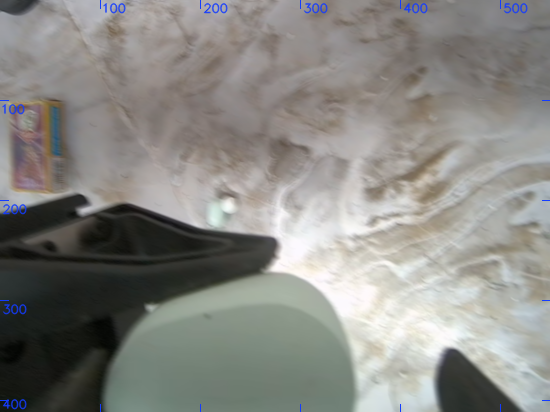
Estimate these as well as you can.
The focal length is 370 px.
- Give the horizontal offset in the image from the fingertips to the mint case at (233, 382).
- Left: 8 millimeters
